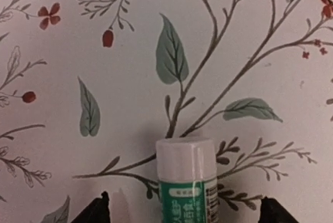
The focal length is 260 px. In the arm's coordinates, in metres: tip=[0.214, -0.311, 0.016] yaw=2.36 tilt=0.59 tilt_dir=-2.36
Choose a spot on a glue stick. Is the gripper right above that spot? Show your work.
Glue stick: pixel (186, 187)
Spot straight below the gripper: (184, 212)
Error right in the picture ≈ 0.000 m
Error up in the picture ≈ 0.013 m
Picture right, in the arm's axes = (cos(yaw), sin(yaw)) = (cos(2.36), sin(2.36)) = (-0.710, 0.704)
Picture up, in the arm's axes = (-sin(yaw), cos(yaw)) = (-0.704, -0.710)
Move = error right × picture right + error up × picture up = 0.000 × (-0.710, 0.704) + 0.013 × (-0.704, -0.710) = (-0.009, -0.009) m
Target = tip + move = (0.214, -0.311) + (-0.009, -0.009) = (0.205, -0.320) m
Length of the move = √((-0.009)² + (-0.009)²) = 0.013 m
Lined up (within 0.02 m)? 0.013 < 0.02, so yes
